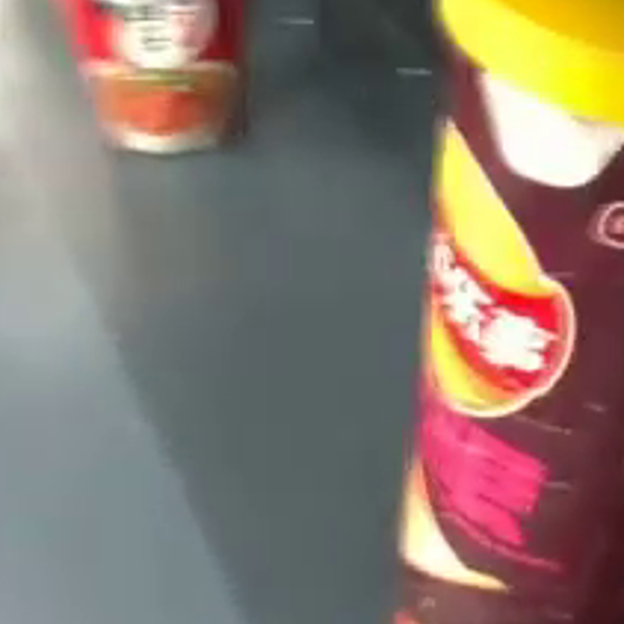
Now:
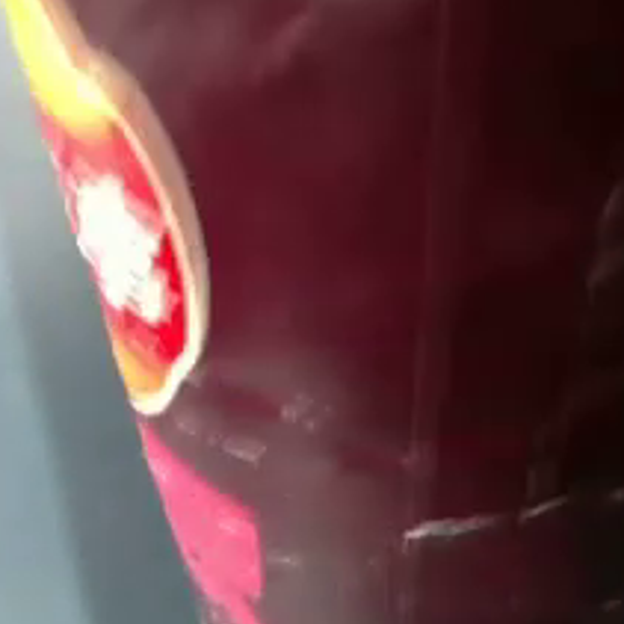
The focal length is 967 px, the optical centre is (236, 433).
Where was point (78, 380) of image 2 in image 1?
[190, 422]
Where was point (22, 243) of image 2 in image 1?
[120, 316]
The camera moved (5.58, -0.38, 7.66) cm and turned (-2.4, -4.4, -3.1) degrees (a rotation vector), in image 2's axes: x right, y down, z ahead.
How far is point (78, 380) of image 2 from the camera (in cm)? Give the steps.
Same point in image 1: (190, 422)
Lens distortion: small
Corrected for the turn = (190, 422) rotated by (2.4, 4.4, 3.1) degrees = (266, 381)
Disparity in x = 266 - 78 = 188 px
Pixels from centre = 266 - 236 = 30 px
Depth = (focal length * move right - pixels from centre * move ahead) / disparity = (967 * 5.58 - 30 * 7.66) / 188 = (5395.86 - 229.8) / 188 = 5166.06 / 188 = 27.5 cm
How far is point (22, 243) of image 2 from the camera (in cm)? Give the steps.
Same point in image 1: (120, 316)
Lens distortion: small
Corrected for the turn = (120, 316) rotated by (2.4, 4.4, 3.1) degrees = (202, 271)
Disparity in x = 202 - 22 = 180 px
Pixels from centre = 202 - 236 = -34 px
Depth = (focal length * move right - pixels from centre * move ahead) / disparity = (967 * 5.58 - (-34) * 7.66) / 180 = (5395.86 - (-260.44)) / 180 = 5656.3 / 180 = 31.4 cm
